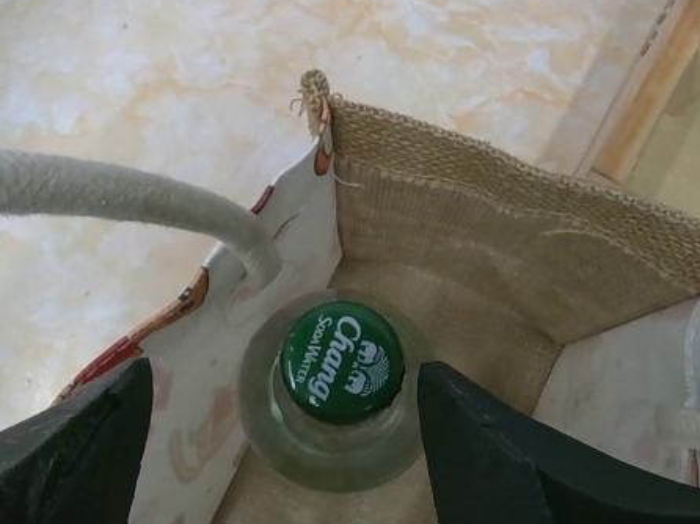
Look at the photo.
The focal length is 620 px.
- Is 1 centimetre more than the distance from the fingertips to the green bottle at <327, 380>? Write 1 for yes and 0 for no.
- 0
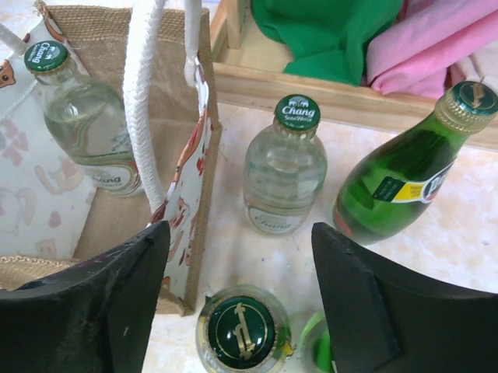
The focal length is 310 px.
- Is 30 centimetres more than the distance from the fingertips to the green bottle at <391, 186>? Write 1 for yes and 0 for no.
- 1
